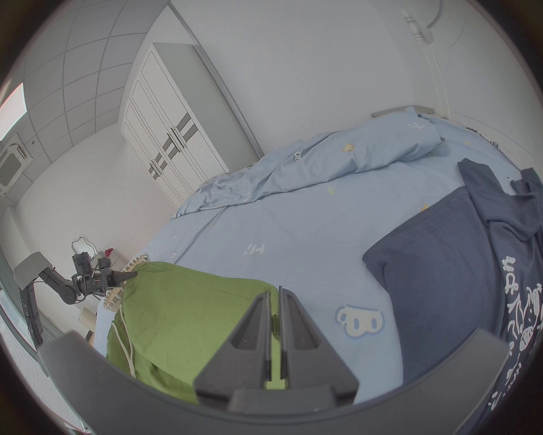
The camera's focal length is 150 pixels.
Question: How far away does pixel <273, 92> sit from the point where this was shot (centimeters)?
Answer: 107.4 cm

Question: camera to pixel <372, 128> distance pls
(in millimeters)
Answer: 344 mm

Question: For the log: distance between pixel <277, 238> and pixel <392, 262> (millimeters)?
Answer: 206 mm

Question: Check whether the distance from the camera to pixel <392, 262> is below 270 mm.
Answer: yes

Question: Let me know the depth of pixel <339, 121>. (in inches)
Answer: 40.9 in

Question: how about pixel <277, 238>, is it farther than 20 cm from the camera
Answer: yes

